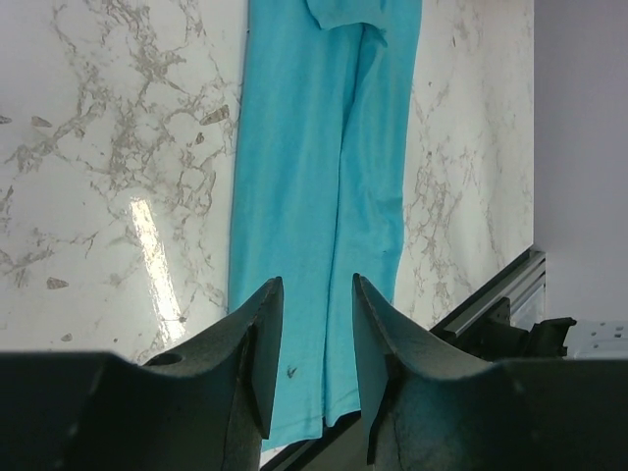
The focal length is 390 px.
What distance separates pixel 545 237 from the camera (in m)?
0.796

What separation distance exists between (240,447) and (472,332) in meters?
0.582

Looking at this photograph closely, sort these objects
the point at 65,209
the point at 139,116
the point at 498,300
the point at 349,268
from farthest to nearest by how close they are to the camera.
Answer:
1. the point at 498,300
2. the point at 349,268
3. the point at 139,116
4. the point at 65,209

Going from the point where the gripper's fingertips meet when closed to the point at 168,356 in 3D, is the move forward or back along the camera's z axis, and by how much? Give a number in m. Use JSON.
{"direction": "back", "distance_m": 0.076}

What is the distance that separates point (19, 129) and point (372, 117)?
0.282 meters

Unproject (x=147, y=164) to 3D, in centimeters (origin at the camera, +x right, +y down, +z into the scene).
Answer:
(-11.1, -4.7, 24.7)

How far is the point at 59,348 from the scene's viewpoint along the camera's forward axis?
224mm

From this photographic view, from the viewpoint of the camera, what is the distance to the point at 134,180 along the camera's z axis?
24.3 centimetres

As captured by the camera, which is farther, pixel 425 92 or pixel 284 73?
pixel 425 92

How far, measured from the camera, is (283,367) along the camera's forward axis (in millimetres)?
339

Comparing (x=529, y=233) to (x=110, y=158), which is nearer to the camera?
(x=110, y=158)

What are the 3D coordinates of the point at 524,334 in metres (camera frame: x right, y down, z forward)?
(0.301, 0.142, 0.560)

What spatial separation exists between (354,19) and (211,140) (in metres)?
0.174

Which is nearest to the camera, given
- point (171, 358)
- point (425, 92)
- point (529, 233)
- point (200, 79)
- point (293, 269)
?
point (171, 358)

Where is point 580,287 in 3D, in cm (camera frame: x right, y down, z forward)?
(53.3, 10.1, 77.6)

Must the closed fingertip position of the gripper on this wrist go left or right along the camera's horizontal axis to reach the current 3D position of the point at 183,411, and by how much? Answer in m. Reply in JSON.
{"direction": "left", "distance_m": 0.016}

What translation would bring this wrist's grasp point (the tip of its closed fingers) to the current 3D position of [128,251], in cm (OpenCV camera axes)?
(-12.1, -0.9, 9.5)

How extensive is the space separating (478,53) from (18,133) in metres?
0.536

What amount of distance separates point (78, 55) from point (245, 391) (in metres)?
0.228

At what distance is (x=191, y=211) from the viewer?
0.271 meters

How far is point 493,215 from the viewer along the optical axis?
61.0cm

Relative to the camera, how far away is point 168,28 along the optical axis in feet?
0.808

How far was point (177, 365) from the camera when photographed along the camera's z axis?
0.067 meters

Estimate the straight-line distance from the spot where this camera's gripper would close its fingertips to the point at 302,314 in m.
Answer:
0.206

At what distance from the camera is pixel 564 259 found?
782 mm

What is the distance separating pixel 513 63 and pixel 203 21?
1.752 feet

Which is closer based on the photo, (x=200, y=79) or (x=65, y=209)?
(x=65, y=209)
